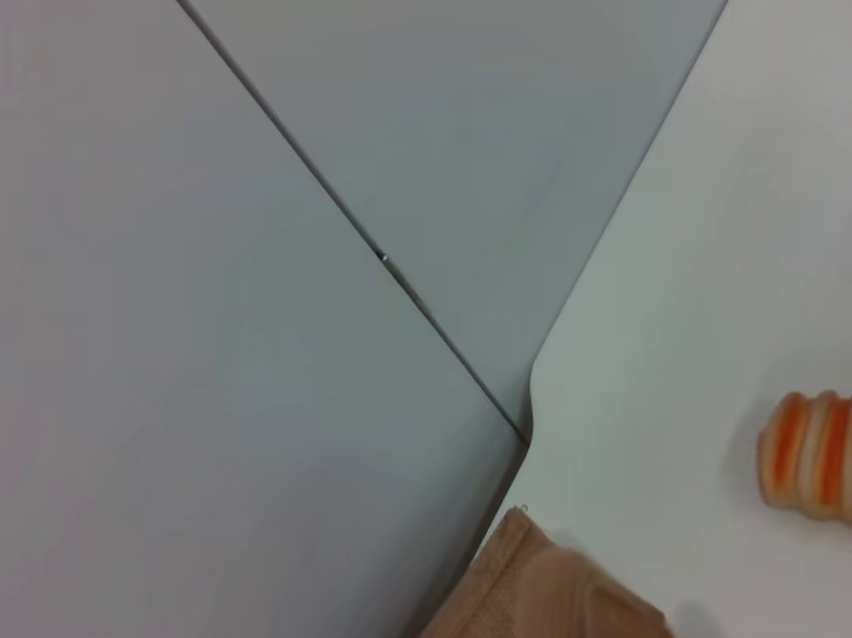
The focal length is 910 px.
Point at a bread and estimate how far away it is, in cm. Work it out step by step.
Location: (807, 452)
Edge pixels: (804, 395), (804, 515)
Size in pixels = 515 - 395 = 120 px
True size ~ 5.2 cm
Depth = focal length * true size / size in pixels = 910 * 5.2 / 120 = 39.4 cm
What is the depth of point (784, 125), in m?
0.523
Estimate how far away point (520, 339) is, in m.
0.519
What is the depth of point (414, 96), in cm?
40.0
